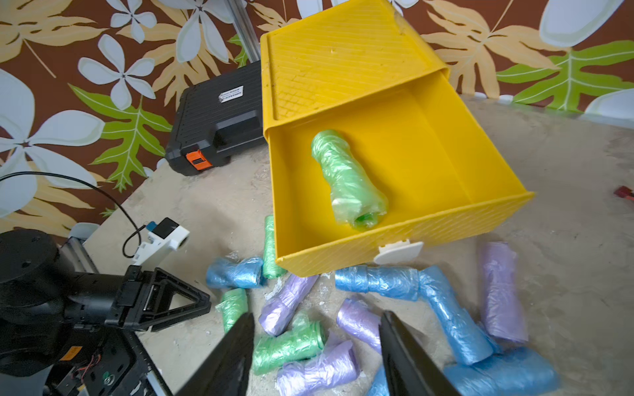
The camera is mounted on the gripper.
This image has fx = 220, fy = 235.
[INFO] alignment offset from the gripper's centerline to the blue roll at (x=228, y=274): 14.9 cm to the left, then 18.6 cm down
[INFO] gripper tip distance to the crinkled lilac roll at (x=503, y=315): 28.5 cm
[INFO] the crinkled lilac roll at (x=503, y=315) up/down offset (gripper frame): 14.4 cm down
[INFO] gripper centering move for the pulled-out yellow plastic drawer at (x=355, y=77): 4.0 cm to the right, then 8.8 cm up
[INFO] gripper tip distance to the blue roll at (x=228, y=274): 32.2 cm
